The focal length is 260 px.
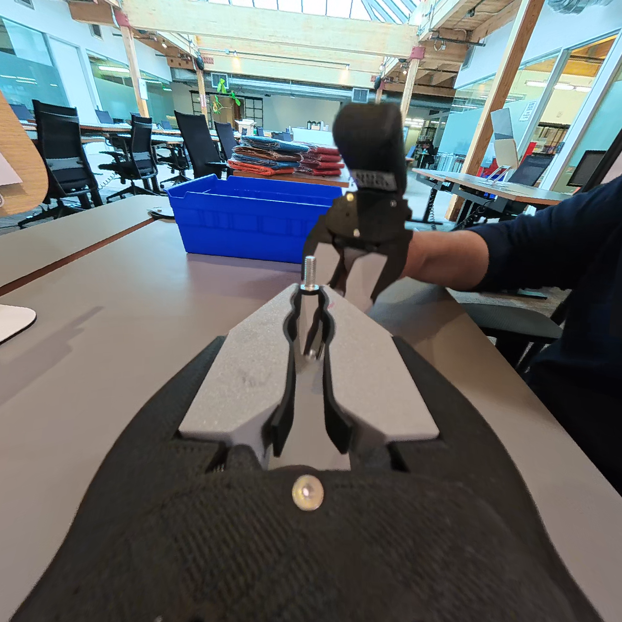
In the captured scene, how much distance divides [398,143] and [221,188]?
49.7 cm

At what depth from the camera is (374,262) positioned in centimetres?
21.9

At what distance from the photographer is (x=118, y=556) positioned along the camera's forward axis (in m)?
0.042

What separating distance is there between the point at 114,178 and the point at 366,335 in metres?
5.139

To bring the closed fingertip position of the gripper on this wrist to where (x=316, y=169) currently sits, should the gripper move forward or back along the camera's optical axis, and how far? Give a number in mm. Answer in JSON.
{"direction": "forward", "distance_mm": 1654}

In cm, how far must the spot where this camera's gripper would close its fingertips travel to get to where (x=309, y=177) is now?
179.4

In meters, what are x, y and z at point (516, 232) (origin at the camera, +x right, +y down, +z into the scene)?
(0.284, -0.108, 0.361)

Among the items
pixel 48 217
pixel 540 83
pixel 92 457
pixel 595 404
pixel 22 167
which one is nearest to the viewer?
pixel 92 457

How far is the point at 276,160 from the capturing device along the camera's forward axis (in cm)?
160.2

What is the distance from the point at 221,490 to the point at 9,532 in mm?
183

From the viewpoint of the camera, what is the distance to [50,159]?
212.7 cm

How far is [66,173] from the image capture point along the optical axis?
2.292m

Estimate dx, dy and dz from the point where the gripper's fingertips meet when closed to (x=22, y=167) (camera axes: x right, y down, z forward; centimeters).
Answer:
(-26.1, -11.6, 8.4)

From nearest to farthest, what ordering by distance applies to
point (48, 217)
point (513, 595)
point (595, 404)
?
point (513, 595)
point (595, 404)
point (48, 217)

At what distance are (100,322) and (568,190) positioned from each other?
5.686 meters

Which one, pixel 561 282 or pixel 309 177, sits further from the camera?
pixel 309 177

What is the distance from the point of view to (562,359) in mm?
310

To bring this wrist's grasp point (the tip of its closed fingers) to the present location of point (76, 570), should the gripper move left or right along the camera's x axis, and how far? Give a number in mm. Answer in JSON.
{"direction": "left", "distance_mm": 38}

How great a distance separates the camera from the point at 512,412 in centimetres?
22.8

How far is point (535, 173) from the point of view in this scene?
2.878m

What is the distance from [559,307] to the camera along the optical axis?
0.593m

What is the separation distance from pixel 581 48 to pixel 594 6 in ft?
1.384

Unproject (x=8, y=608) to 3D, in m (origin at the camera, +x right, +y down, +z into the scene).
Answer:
(-0.133, 0.131, 0.115)

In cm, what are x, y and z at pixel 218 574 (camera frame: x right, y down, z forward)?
(-1.4, 4.1, 4.0)

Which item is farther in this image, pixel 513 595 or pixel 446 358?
pixel 446 358

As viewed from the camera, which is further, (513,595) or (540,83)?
(540,83)

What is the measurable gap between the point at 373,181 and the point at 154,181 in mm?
4819
